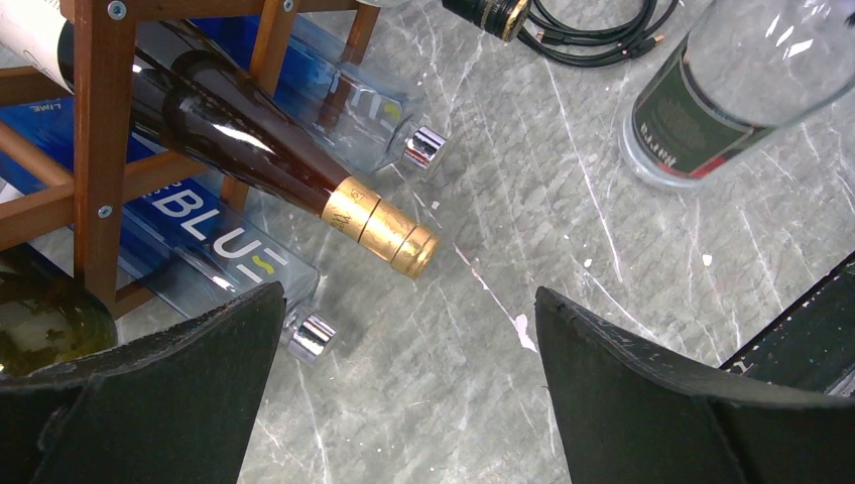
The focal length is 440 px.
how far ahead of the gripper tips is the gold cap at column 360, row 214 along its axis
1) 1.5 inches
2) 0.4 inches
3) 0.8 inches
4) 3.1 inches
4) 3.1 inches

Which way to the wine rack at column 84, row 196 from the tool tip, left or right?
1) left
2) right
1) left

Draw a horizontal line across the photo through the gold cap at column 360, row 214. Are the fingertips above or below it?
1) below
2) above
1) below

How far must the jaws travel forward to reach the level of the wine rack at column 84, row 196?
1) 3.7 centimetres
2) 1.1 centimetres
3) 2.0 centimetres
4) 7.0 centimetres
4) 7.0 centimetres

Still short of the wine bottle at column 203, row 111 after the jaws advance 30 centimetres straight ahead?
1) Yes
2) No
2) No

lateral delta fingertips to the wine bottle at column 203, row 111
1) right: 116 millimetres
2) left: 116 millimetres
2) left: 116 millimetres

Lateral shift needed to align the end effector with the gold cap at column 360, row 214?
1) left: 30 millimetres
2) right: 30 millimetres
1) left: 30 millimetres

